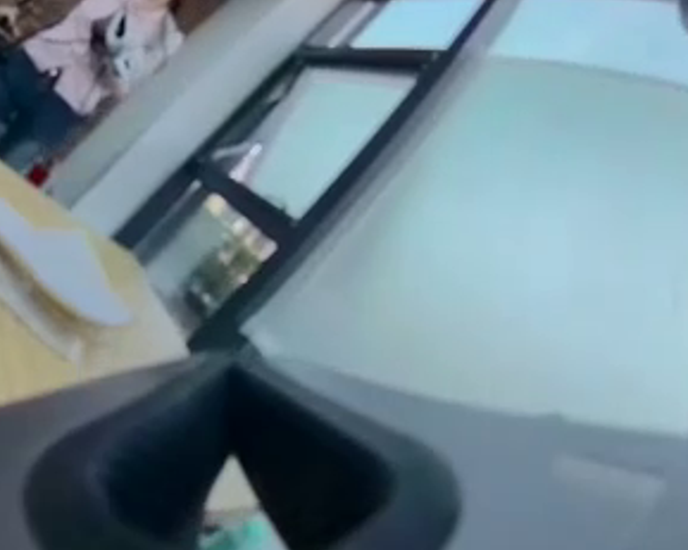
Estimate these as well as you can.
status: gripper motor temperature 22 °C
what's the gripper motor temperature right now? the gripper motor is at 22 °c.
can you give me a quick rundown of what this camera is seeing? it's a blurry, tilted indoor view with dark gripper fingers at the bottom. there's a dark-framed window beside a big pale surface, and a light wood-coloured surface with something white on it at the left. some pinkish and dark items are cluttered in the top left corner.
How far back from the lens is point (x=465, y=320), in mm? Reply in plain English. 932 millimetres, roughly.
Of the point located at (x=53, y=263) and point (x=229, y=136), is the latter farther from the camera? yes
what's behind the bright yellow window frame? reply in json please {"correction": "the window frame is dark, close to black, not bright yellow", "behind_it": "pale glass, with a blurry patch of green and light colours in the lower pane"}
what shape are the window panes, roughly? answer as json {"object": "window panes", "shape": "four-sided, roughly rectangular"}
